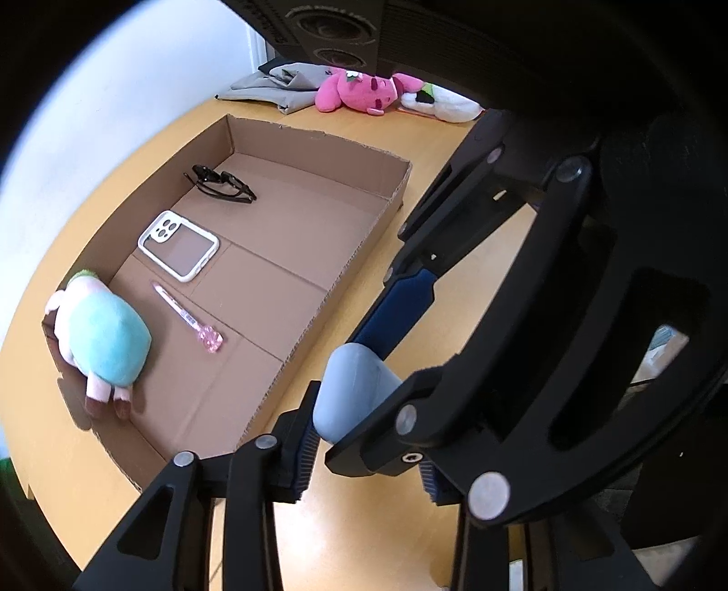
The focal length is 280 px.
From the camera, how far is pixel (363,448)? 2.9 inches.
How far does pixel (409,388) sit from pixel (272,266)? 11.2 inches.
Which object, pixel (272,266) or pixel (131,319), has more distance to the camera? Pixel (272,266).
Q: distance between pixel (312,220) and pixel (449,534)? 15.7 inches.
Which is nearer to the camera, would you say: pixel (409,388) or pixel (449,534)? Pixel (409,388).
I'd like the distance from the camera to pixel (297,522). 8.1 inches.
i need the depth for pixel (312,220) 13.5 inches.
